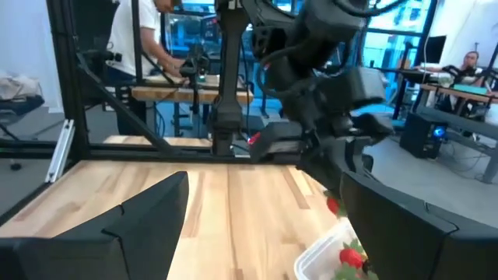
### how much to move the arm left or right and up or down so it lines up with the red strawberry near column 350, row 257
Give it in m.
right: 0.137 m and down: 0.233 m

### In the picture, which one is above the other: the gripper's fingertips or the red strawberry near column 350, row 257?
the gripper's fingertips

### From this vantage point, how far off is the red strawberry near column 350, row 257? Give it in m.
0.362 m

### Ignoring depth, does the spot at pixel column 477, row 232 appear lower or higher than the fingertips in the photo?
lower

